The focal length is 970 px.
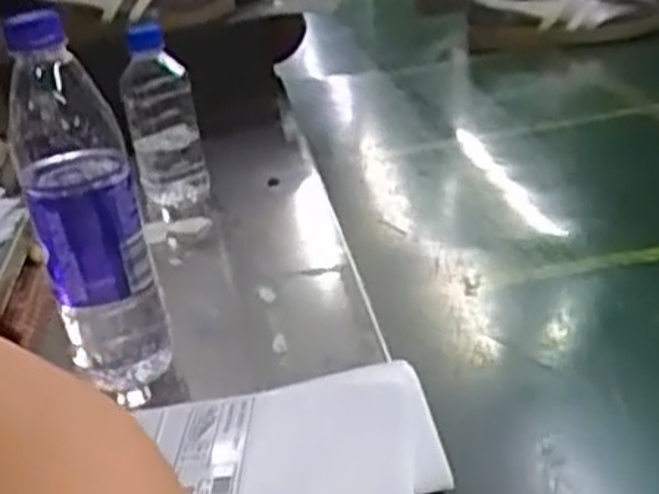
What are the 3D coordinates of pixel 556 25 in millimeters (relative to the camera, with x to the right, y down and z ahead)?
(316, -308, 1352)

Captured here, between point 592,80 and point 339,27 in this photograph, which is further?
point 339,27

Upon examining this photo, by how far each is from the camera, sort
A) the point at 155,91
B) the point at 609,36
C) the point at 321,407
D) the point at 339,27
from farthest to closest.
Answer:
the point at 339,27 → the point at 609,36 → the point at 155,91 → the point at 321,407

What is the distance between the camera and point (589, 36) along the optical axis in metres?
1.28

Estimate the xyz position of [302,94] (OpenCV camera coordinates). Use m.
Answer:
(-0.037, -0.205, 1.306)

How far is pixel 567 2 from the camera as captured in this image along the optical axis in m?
1.25

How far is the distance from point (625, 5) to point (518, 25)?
0.15m

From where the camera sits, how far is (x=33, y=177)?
0.56 meters

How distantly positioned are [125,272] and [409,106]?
2.301 ft

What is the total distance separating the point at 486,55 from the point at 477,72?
0.120 ft

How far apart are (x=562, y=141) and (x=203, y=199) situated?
385mm

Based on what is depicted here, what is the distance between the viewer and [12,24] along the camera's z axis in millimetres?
520

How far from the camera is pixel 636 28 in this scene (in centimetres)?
134.4

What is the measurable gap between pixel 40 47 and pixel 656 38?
3.530 ft

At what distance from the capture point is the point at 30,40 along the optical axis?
0.53m

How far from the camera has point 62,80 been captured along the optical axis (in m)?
0.55

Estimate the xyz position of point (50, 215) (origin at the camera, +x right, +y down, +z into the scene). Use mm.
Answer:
(-159, -18, 552)

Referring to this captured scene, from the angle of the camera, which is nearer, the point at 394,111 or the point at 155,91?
the point at 155,91

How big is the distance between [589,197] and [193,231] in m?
0.45

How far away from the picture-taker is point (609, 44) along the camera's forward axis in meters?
1.30

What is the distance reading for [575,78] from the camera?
1271 mm

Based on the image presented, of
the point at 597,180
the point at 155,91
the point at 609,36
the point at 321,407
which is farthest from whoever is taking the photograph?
the point at 609,36

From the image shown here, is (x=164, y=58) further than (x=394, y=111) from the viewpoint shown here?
No
